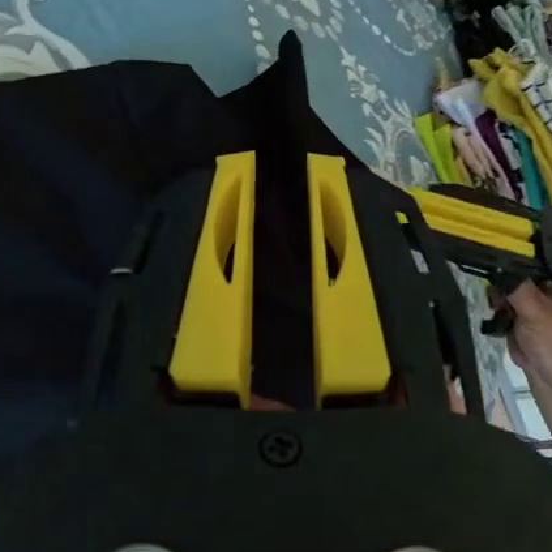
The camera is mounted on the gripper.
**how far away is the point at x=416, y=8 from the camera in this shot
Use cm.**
About 54.4 cm from the camera.

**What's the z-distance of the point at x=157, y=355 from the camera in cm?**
The depth is 7.1 cm.

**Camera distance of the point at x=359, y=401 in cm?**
Roughly 7.1 cm from the viewpoint.

